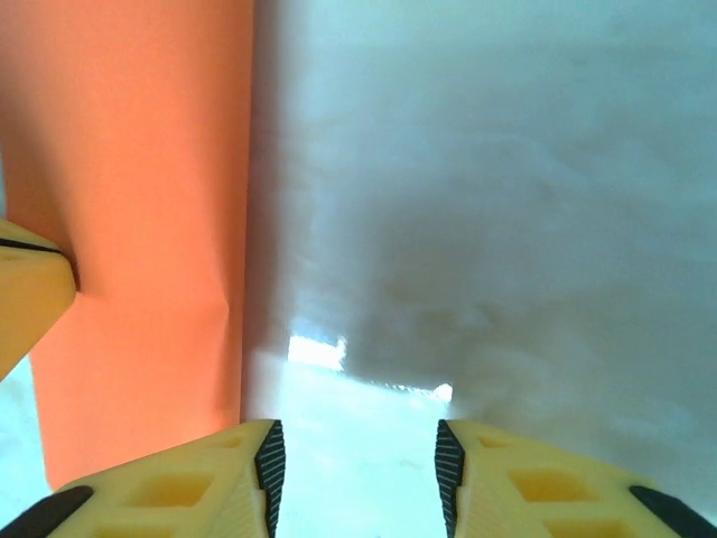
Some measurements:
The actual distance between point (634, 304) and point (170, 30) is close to 112 millimeters.
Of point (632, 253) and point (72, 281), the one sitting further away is point (72, 281).
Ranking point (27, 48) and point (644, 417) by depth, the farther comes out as point (27, 48).
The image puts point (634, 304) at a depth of 80 millimeters.
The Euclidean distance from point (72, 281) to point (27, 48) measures 63 millimeters.
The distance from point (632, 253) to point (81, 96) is 132 millimeters.
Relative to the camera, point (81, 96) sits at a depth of 112 millimeters.
